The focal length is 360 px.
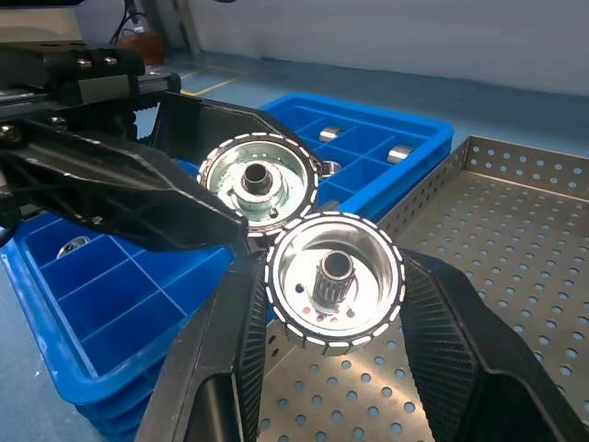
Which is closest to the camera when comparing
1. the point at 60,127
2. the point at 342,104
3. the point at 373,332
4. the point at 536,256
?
the point at 373,332

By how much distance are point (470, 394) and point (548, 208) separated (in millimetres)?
351

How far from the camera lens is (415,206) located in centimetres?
33.8

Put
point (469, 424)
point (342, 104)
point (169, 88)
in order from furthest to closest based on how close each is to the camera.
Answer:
point (342, 104) > point (169, 88) > point (469, 424)

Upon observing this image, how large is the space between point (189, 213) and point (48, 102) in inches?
2.26

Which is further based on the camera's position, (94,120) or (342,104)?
(342,104)

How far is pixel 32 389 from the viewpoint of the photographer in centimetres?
26.3

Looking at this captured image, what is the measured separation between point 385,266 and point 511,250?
0.869 ft

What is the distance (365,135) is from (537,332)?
26.3 cm

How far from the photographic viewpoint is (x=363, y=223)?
0.101 meters

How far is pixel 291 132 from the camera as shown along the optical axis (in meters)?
0.147

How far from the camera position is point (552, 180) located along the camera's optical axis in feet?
1.148

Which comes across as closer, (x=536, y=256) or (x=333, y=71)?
(x=536, y=256)

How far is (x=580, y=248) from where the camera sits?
297 mm

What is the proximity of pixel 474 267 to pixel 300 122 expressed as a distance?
0.964ft

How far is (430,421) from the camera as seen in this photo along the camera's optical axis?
0.077 metres

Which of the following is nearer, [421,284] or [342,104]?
[421,284]

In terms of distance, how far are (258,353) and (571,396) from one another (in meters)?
0.227

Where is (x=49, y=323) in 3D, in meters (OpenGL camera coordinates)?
(-0.137, -0.059, -0.205)

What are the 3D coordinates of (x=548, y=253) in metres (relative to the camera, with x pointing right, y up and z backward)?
(0.212, -0.027, -0.294)

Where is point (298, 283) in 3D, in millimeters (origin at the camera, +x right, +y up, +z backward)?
(2, -17, -99)

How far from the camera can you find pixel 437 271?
0.082 metres

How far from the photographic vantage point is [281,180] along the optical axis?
0.128 m
